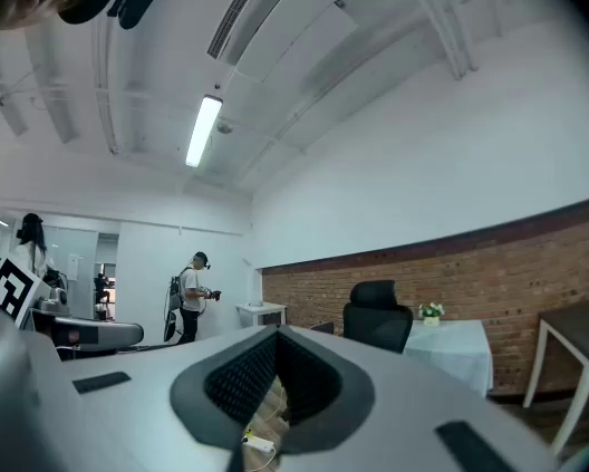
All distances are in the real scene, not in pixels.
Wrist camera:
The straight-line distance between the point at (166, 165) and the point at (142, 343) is 10.2 feet.
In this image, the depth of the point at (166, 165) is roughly 8.2 feet.
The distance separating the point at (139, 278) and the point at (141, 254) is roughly 1.2 feet.
